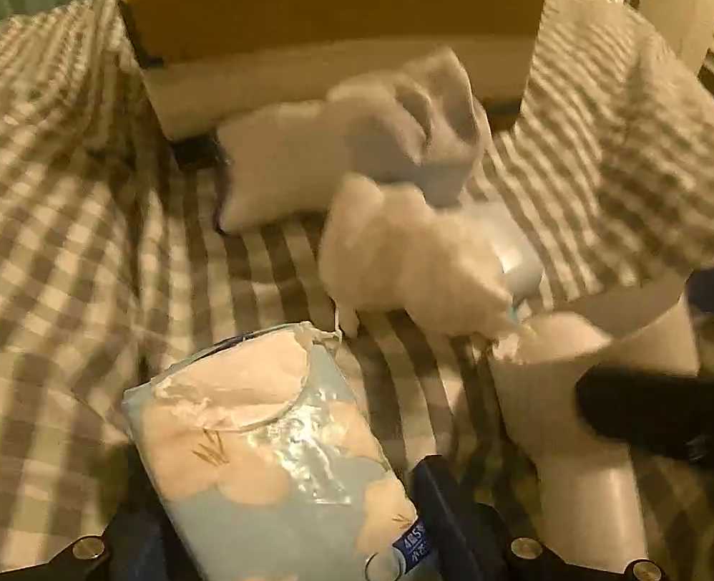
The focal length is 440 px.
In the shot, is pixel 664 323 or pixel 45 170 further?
pixel 45 170

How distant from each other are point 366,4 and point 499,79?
3.70 inches

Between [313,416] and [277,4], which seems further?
[277,4]

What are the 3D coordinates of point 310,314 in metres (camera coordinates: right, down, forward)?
(-0.017, 0.009, 0.157)

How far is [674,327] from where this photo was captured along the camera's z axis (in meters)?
0.095

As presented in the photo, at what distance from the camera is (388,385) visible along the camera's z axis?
0.450ft

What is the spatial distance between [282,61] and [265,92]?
0.019 meters

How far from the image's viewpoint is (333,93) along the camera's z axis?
0.161m

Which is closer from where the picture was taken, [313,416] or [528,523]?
[313,416]

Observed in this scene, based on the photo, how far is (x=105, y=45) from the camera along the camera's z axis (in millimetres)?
302

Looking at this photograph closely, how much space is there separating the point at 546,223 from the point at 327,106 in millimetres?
133

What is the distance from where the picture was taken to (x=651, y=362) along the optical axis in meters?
0.096

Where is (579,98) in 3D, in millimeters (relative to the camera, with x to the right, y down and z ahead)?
(179, -156, 295)

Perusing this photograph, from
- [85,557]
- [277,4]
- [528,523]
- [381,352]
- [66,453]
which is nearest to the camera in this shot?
[85,557]

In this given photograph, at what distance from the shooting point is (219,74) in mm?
186

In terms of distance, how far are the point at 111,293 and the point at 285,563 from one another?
12.6 cm

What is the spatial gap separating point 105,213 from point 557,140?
10.87 inches

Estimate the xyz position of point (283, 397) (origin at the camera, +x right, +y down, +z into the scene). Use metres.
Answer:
(-0.015, 0.023, 0.090)

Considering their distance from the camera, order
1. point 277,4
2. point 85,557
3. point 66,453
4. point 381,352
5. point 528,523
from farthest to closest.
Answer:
1. point 277,4
2. point 381,352
3. point 528,523
4. point 66,453
5. point 85,557

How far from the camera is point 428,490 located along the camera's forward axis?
3.62 inches

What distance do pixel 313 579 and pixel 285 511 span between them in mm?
15

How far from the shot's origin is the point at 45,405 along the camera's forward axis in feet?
0.307

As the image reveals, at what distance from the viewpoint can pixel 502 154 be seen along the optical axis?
253mm
